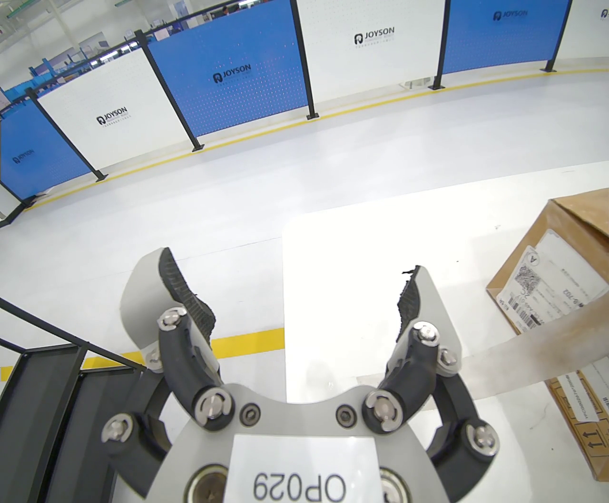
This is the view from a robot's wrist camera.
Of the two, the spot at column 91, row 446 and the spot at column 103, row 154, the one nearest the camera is the spot at column 91, row 446.
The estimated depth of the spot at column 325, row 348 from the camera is 1.1 ft.
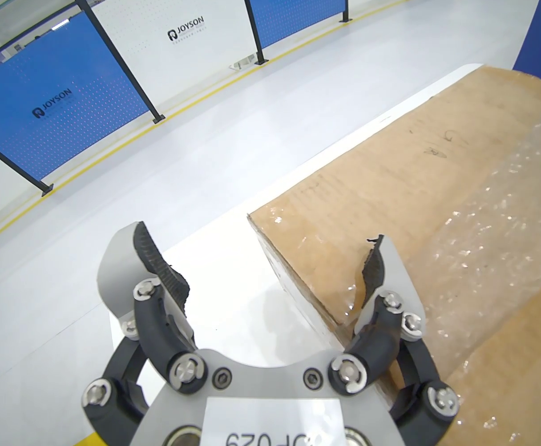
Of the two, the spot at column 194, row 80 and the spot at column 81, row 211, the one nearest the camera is the spot at column 81, row 211.
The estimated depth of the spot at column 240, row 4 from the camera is 7.0 ft.
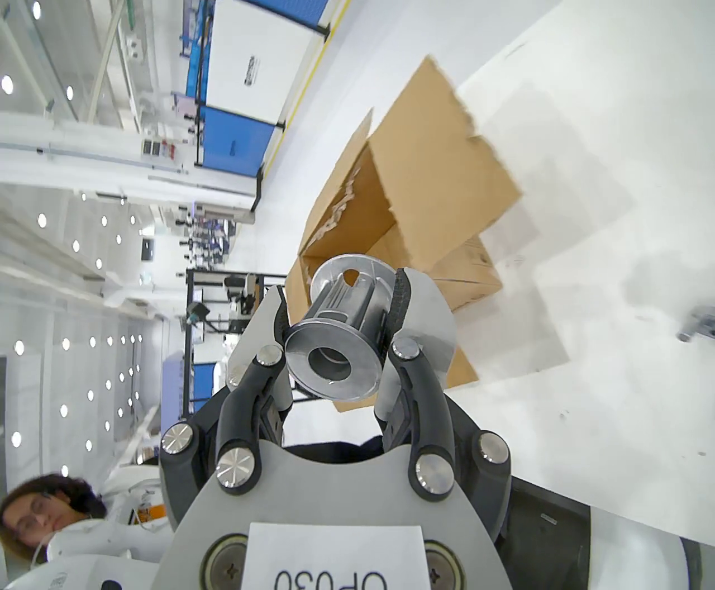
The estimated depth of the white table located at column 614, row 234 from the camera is 0.8 ft.
